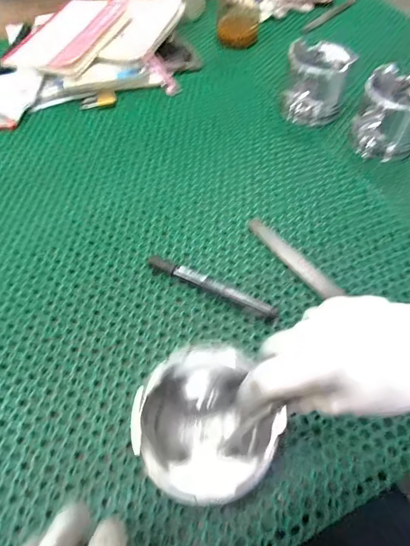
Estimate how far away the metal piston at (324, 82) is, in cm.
50.8
